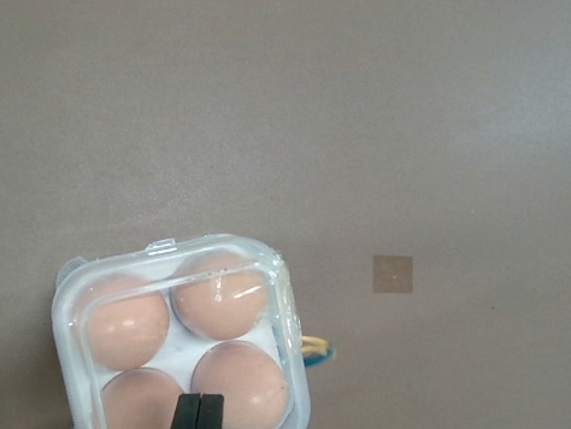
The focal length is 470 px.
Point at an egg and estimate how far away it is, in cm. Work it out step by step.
Location: (235, 369)
Endpoints: (213, 347), (271, 428)
Apparent size = sqrt((271 - 213)^2 + (428 - 347)^2) = 100 px
Physical size ≈ 4.4 cm
Distance from the camera = focal length * physical size / apparent size = 470 * 4.4 / 100 = 20.7 cm
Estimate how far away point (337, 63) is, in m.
0.29
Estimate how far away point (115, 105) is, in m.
0.25
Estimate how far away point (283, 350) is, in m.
0.23
